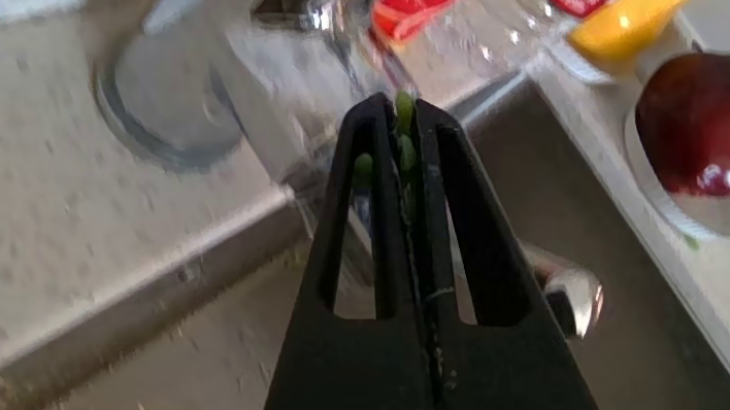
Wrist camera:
- Can you tell me whether the surface at (521, 82) or the surface at (338, 9) is closer to the camera? Tell me briefly.
- Closer: the surface at (338, 9)
- Camera-to-surface at (670, 148) range? Tell me briefly.
- About 0.386 m.
- Please tell me the depth of the surface at (189, 63) as seen from the camera. Tell me briefly.
- 0.176 m.
- What's the depth of the surface at (593, 120) in this frame? Tell me briefly.
- It's about 0.393 m away.
- Quick one: depth of the surface at (575, 64)? Tell me briefly.
- Depth: 0.390 m.
- How far is the surface at (592, 206) from where the picture was taken? Tell me briefly.
- Somewhere near 0.405 m.
